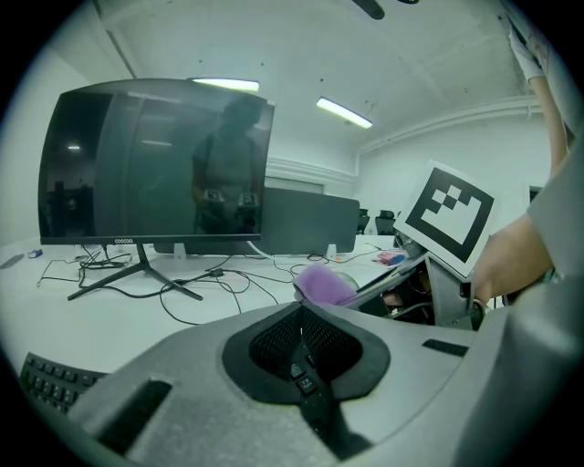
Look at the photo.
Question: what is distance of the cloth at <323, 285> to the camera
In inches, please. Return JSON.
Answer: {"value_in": 6}

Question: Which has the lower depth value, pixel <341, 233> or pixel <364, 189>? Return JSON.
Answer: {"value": "pixel <341, 233>"}

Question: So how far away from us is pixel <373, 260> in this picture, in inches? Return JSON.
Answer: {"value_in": 22}

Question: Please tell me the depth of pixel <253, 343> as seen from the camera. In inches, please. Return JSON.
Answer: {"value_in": 2}

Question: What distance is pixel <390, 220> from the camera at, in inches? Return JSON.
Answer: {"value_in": 96}

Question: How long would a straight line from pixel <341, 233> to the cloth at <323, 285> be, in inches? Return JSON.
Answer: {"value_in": 17}

